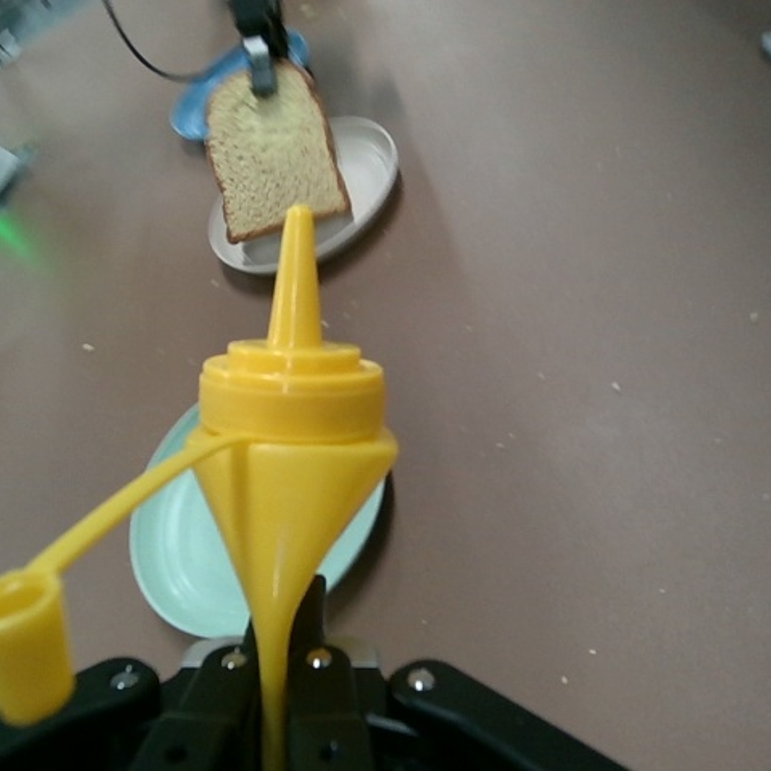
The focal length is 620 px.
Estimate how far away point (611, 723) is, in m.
0.289
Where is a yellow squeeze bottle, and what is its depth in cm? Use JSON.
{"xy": [302, 397], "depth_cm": 11.6}
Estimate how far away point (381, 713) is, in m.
0.109
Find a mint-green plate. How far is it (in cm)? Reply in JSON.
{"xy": [183, 571], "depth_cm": 42.7}
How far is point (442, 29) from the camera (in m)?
0.696
